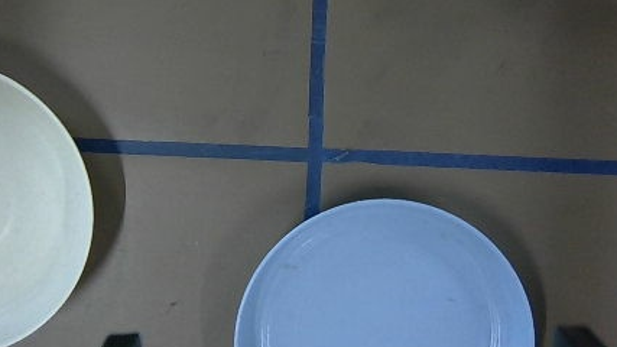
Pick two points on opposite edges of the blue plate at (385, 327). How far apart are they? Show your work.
True size ≈ 20.0 cm
Edge pixels: (237, 324), (532, 324)
Size in pixels = 532 - 237 = 295 px
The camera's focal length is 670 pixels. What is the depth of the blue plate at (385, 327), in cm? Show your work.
Distance = focal length × true size / size in pixels = 670 × 20.0 / 295 = 45.4 cm
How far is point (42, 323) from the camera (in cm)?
44.8
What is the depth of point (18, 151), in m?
0.459
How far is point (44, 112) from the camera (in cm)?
43.9
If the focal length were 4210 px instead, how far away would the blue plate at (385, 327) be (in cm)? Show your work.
Distance = focal length × true size / size in pixels = 4210 × 20.0 / 295 = 285.4 cm
